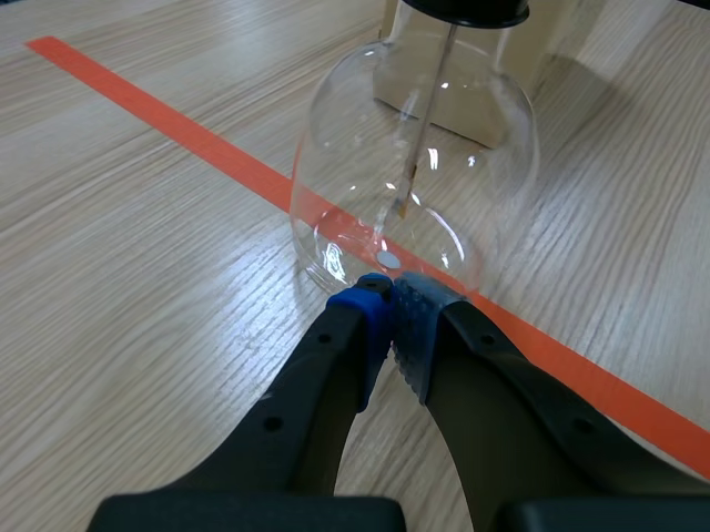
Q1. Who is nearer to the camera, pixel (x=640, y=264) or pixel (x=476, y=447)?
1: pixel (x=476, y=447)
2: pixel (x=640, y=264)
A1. 1

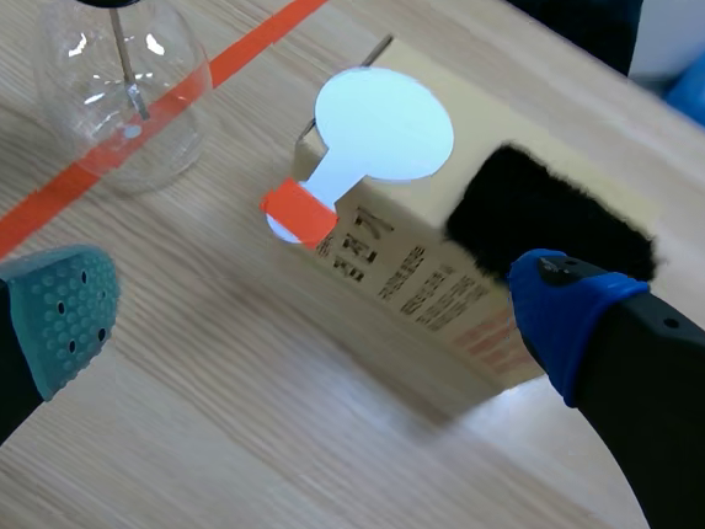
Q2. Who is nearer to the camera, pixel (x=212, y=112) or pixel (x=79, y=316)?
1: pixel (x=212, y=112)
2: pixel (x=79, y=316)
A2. 2

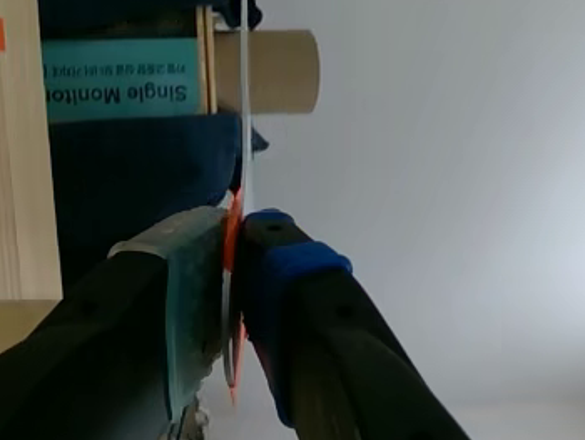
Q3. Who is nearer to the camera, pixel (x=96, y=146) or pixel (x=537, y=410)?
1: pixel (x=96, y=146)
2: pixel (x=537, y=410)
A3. 1

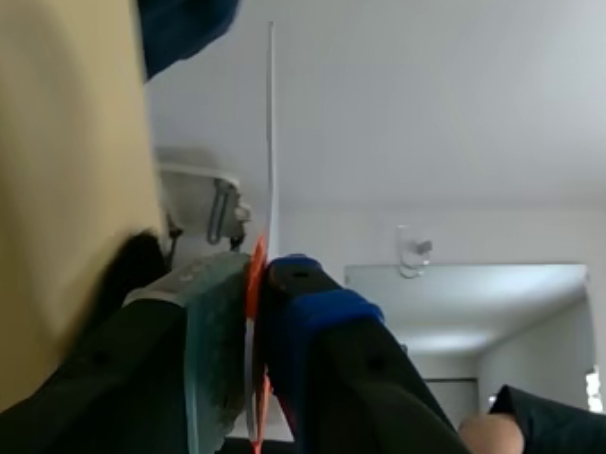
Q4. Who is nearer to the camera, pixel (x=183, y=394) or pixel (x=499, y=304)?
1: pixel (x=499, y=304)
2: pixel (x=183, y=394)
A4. 2

